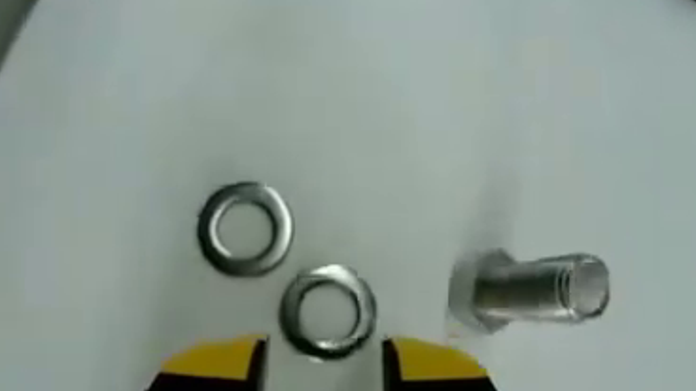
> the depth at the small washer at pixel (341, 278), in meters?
The depth is 0.141 m.
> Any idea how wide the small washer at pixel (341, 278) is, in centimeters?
Roughly 3.4 cm.
